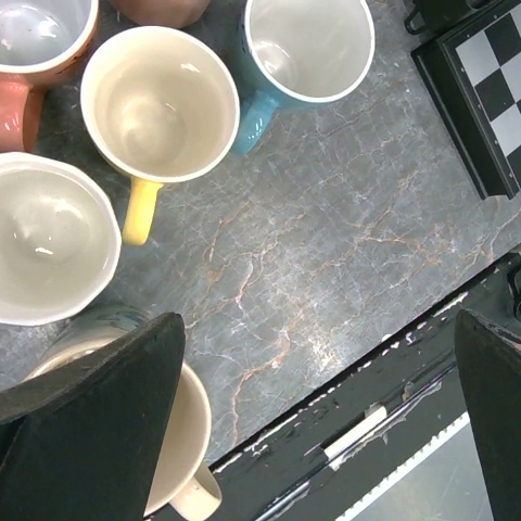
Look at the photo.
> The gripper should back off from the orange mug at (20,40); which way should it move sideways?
right
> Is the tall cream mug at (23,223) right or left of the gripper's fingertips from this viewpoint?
left
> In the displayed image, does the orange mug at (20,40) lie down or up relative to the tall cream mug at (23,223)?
up
